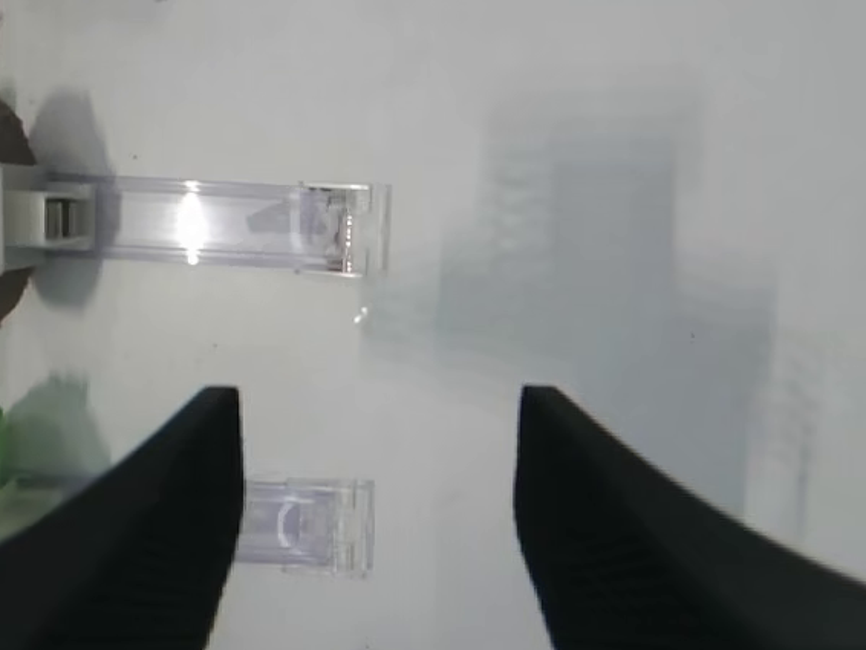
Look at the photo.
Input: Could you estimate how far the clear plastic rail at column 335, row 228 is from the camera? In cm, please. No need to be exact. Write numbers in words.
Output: thirty-one centimetres
